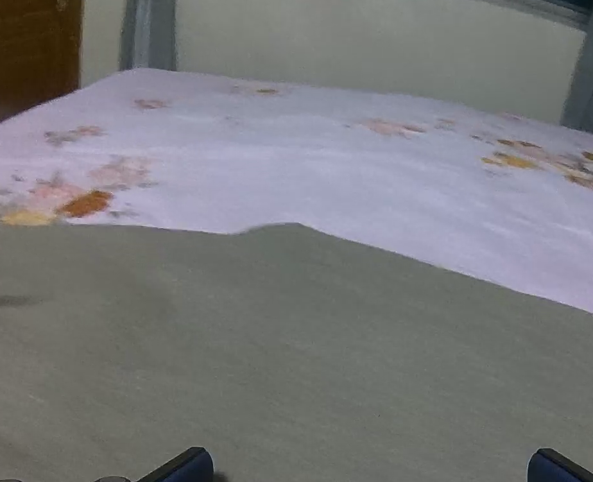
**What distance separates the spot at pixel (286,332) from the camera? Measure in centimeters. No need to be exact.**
25 centimeters

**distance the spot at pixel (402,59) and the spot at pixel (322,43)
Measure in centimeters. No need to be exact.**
30 centimeters

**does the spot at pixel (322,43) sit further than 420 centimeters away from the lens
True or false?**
false

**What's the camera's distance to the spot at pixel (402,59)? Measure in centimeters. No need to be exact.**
171 centimeters

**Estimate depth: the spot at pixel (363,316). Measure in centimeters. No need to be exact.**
27 centimeters

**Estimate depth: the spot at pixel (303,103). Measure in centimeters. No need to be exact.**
96 centimeters

